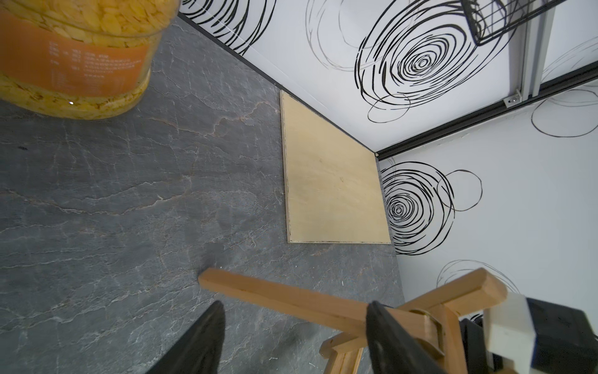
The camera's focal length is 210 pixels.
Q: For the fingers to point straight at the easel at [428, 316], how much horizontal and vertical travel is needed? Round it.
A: 9 cm to the right, then 5 cm down
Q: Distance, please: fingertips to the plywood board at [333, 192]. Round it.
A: 41 cm
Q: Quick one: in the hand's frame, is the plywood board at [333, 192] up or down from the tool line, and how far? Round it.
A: 14 cm down
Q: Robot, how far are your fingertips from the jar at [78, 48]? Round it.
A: 20 cm
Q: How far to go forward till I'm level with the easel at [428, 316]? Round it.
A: 3 cm
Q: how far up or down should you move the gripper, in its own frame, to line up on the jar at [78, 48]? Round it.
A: 10 cm up
